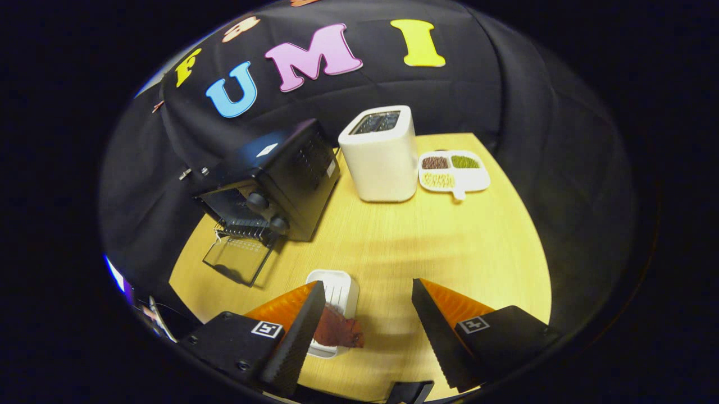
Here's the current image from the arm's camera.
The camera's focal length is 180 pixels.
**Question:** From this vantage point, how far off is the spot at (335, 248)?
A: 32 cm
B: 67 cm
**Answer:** A

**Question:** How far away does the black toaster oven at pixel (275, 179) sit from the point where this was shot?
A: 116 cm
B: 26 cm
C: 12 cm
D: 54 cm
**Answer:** B

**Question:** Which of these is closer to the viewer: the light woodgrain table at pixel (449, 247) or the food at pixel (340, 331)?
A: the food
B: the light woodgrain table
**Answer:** A

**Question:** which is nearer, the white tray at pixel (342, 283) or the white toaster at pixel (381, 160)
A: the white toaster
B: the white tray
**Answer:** B

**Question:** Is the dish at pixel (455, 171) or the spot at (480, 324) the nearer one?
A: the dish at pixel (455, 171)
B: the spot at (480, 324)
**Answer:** B

